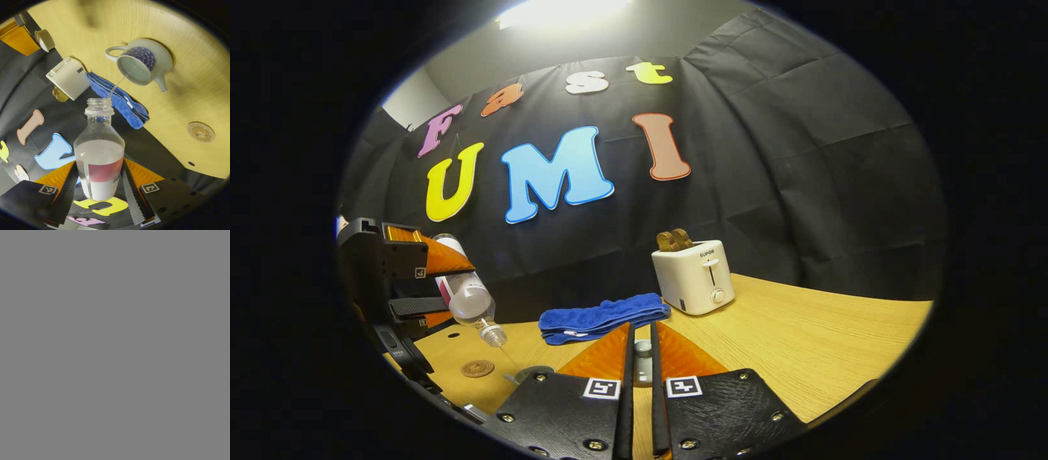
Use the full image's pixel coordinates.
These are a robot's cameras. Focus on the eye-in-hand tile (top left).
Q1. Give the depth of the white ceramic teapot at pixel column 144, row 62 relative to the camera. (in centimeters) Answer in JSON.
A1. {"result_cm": 11}

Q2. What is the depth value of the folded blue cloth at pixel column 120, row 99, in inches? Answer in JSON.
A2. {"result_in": 17}

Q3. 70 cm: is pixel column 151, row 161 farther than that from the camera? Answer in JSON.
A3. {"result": false}

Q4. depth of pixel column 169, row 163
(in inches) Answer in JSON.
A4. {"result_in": 21}

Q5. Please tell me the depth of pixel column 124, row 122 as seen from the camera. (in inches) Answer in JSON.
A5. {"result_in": 23}

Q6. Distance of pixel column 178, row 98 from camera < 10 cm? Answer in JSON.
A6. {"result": false}

